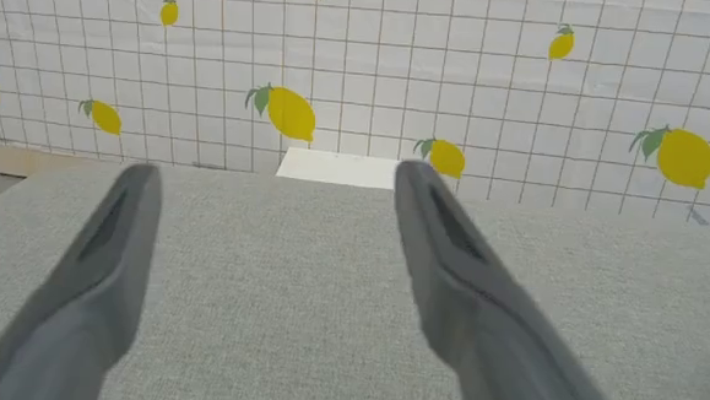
Is the spot at pixel x=679, y=367 or the spot at pixel x=19, y=163 the nearer one?
spot at pixel x=679, y=367
checking depth order, the spot at pixel x=661, y=114 or the spot at pixel x=236, y=291 nearer the camera?
spot at pixel x=236, y=291
The spot at pixel x=394, y=76: how much farther than the spot at pixel x=255, y=335? (in inches)
24.8
Tell me the distance from the viewpoint to the spot at pixel x=293, y=74. (in inches)
38.0
What distance is there between the spot at pixel x=394, y=76 and the spot at pixel x=661, y=114? (in inches)
15.2
